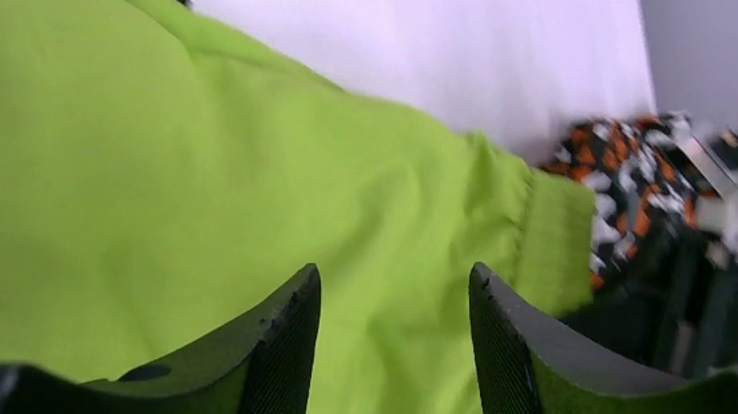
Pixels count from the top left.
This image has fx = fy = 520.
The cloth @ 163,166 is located 4.6 in from the end effector's fingertips.
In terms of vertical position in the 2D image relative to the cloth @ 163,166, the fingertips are further down.
